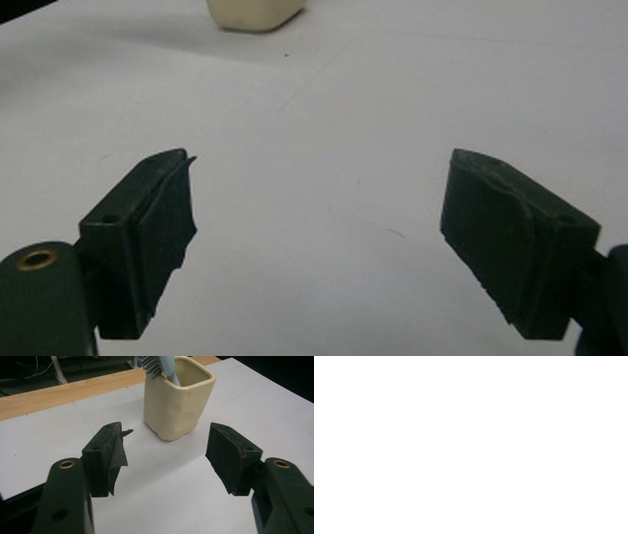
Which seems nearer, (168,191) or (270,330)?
(168,191)

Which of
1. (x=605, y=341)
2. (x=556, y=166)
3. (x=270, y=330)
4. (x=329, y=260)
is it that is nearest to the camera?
(x=605, y=341)

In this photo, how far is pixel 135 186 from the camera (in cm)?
7.8

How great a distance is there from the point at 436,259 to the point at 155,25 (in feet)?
1.281

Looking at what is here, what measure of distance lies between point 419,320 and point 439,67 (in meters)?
0.187

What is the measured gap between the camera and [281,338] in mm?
145

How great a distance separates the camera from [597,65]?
0.827 ft

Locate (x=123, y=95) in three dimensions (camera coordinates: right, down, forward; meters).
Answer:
(-0.154, -0.066, 0.303)

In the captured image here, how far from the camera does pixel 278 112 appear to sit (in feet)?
0.845

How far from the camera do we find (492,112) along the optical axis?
230mm

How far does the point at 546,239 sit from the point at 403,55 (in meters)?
0.244

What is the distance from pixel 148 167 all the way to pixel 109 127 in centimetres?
21.2

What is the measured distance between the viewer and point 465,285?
15.4 centimetres

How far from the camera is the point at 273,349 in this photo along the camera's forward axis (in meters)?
0.142

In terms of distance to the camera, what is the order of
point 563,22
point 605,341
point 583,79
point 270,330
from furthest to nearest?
1. point 563,22
2. point 583,79
3. point 270,330
4. point 605,341

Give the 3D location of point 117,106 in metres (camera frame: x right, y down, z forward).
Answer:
(-0.151, -0.055, 0.290)

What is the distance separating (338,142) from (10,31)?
504 millimetres

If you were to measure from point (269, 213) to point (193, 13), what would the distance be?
0.332 m

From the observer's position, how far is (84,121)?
28.1 centimetres

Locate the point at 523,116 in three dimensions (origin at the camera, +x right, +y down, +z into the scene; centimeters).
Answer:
(11.4, -3.3, 22.3)

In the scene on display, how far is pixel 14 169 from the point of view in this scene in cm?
24.3

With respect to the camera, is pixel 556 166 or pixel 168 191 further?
pixel 556 166

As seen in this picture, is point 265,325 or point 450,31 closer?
point 265,325
